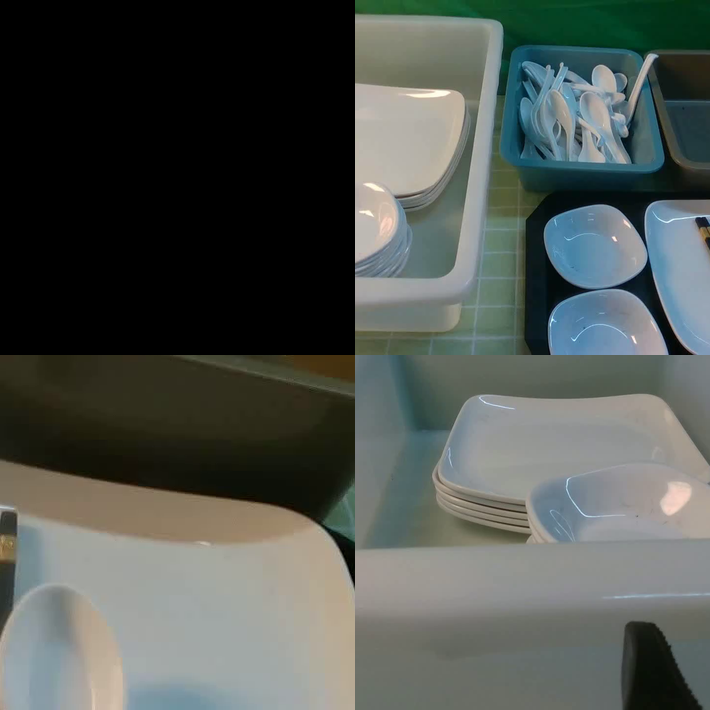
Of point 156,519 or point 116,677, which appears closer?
point 116,677

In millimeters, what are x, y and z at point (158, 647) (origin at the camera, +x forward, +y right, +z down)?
(340, -7, 45)

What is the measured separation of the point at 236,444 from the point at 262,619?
3.22 inches

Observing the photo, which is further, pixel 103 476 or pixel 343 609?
pixel 103 476

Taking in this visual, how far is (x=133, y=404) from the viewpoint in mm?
383

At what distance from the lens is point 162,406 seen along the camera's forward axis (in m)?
0.38

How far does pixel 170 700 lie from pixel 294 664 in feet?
0.19

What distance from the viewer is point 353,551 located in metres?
0.39

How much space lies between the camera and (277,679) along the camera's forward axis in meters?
0.34

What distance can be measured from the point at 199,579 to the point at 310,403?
0.287 ft

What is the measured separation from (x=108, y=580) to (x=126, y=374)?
3.35 inches

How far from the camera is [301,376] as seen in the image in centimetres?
36.6

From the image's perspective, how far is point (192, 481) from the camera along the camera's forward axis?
41.6 centimetres

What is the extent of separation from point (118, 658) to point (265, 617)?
74 millimetres

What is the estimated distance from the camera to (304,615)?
14.34 inches

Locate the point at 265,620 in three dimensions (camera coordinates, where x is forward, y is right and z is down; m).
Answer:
(0.365, 0.037, 0.036)

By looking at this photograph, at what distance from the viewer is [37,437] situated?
403mm

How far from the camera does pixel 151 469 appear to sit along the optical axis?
412 millimetres

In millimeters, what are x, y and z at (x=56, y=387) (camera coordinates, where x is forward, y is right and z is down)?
(380, -51, -61)

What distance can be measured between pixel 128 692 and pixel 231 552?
95 mm
